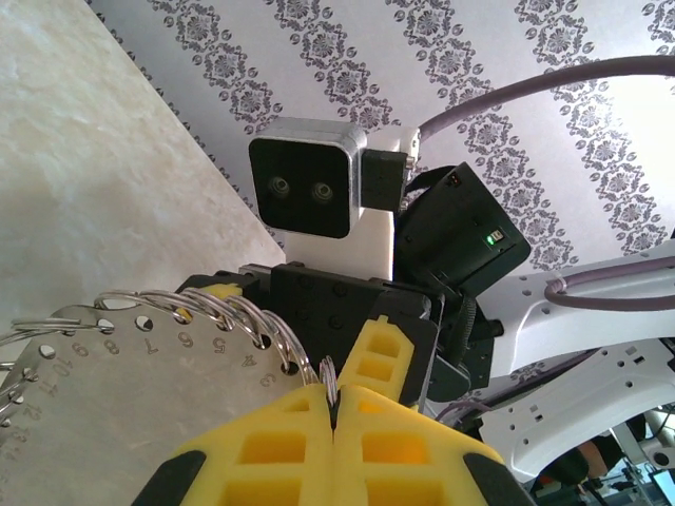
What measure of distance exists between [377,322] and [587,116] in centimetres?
61.5

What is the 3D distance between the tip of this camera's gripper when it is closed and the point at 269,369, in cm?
4.3

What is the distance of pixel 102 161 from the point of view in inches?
14.39

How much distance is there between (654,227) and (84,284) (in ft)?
2.603

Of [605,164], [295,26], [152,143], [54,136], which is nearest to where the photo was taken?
[54,136]

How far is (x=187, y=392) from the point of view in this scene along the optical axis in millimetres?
136

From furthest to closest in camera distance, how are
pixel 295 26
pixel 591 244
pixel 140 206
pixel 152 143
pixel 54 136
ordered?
1. pixel 591 244
2. pixel 295 26
3. pixel 152 143
4. pixel 140 206
5. pixel 54 136

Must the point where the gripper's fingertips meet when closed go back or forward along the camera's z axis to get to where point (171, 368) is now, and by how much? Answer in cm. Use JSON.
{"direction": "forward", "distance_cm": 4.3}

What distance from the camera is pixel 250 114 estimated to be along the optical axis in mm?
623

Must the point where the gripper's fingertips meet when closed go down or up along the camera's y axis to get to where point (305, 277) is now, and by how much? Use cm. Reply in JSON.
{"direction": "up", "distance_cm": 2.5}

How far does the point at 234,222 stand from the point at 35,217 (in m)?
0.264

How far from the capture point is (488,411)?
46.1cm

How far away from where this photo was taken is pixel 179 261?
1.269ft

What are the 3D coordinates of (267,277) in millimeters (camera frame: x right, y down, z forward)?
(-29, 10, 194)

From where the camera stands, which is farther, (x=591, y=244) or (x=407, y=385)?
(x=591, y=244)

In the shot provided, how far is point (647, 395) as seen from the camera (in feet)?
1.170

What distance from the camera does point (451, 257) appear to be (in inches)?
9.31

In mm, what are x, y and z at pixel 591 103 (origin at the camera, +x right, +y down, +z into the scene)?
(375, -219, 590)

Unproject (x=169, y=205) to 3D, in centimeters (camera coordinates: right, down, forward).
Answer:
(-16.4, -5.2, 42.2)

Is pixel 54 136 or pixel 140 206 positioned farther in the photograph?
pixel 140 206

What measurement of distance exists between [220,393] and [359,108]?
54.9 centimetres

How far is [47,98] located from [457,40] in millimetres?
495

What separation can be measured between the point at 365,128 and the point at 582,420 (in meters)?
0.458

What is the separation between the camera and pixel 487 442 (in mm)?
445

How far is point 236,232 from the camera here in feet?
1.698

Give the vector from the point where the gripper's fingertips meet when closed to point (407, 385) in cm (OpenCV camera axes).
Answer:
(2.3, 0.6, 3.6)

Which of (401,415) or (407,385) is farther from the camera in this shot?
(407,385)
